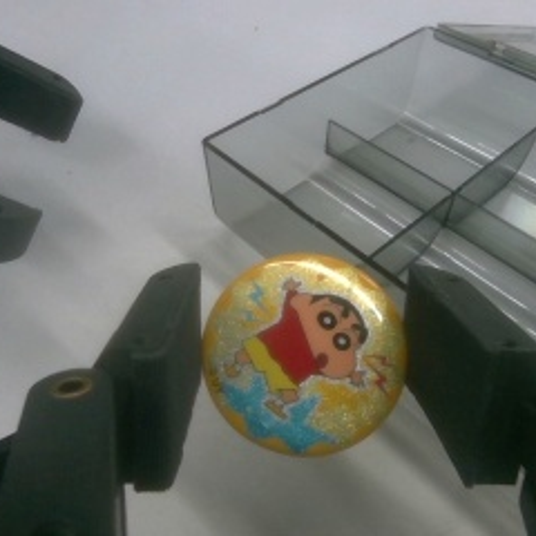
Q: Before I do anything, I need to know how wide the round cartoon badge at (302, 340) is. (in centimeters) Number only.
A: 3.6
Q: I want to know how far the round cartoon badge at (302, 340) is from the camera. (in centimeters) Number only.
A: 8.5
